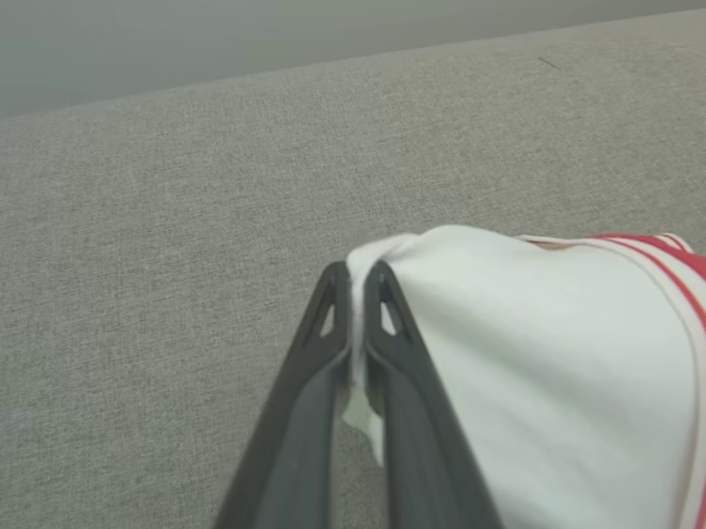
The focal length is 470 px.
Pick the nearer of the point at <418, 194> and the point at <603, 51>.
point at <418, 194>

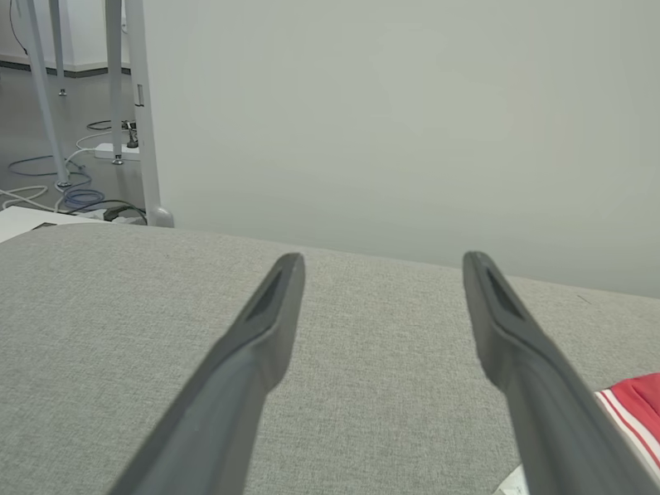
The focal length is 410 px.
Pick the nearer of the point at <76, 143> and the point at <445, 218>.
point at <445, 218>

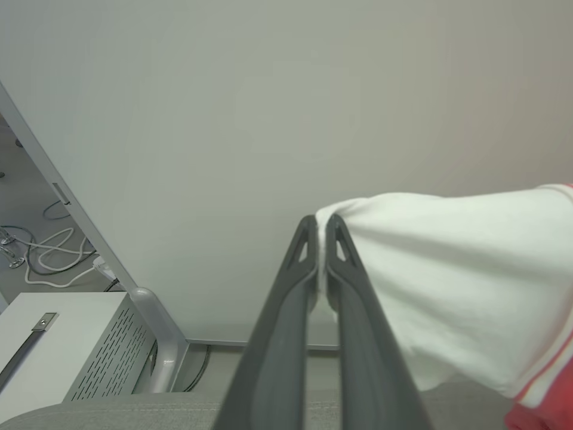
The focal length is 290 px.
Pick the nearer of the point at <262, 226> and the point at <144, 125>.
point at <144, 125>

